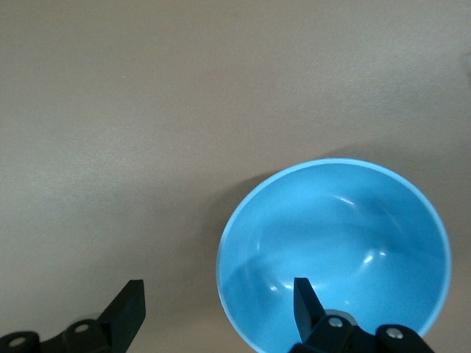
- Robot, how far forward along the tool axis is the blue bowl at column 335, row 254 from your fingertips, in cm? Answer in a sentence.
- The gripper's remaining advance to be level with the blue bowl at column 335, row 254 is 4 centimeters.
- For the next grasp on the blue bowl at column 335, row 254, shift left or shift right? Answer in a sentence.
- The blue bowl at column 335, row 254 lies to the gripper's right.
